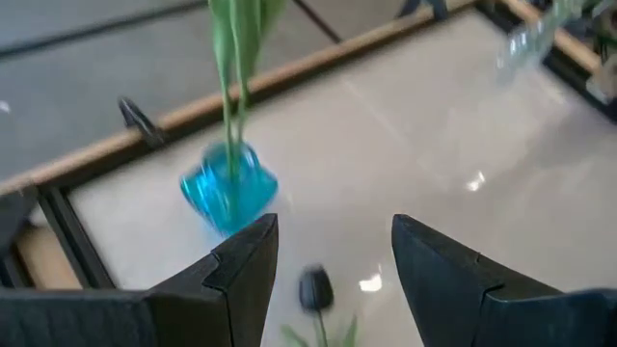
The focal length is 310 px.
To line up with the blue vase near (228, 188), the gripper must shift left.
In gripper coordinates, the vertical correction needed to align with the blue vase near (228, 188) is 45 millimeters down.
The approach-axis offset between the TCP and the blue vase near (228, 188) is 150 millimeters.
